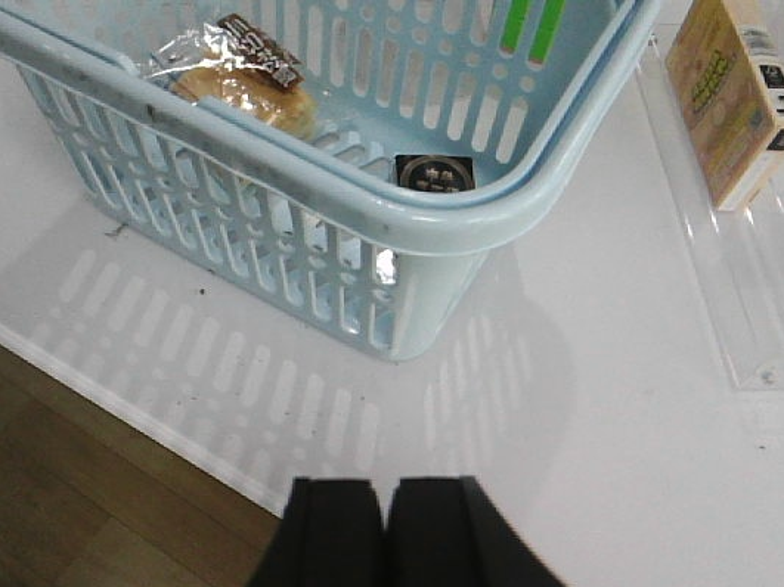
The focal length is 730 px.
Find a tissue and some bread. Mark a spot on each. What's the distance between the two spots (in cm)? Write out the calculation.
Tissue: pixel (433, 176), depth ~ 48.3 cm
Bread: pixel (236, 74), depth ~ 48.2 cm
Difference in the image plane ~ 14.6 cm
Depth difference = 48.3 - 48.2 = 0.1 cm
Straight-line distance = sqrt(difference in the image plane**2 + depth difference**2) = sqrt(14.6**2 + 0.1**2) = 14.6 cm
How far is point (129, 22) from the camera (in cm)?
46.6
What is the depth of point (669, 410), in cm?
44.8
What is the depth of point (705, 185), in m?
0.538
